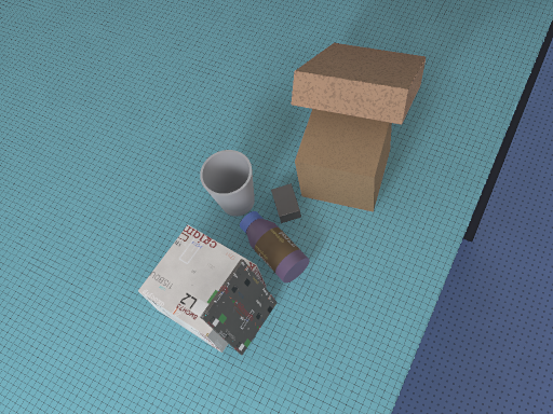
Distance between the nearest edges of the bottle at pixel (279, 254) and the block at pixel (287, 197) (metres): 0.011 m
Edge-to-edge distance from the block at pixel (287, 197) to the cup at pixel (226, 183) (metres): 0.023 m
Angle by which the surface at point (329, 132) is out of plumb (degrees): 90°
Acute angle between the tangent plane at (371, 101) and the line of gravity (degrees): 39°
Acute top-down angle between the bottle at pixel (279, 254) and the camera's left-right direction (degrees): 50°
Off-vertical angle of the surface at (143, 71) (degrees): 90°
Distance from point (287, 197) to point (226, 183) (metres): 0.089 m
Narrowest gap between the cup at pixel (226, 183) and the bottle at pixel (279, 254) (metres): 0.015 m
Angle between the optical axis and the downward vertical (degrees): 27°
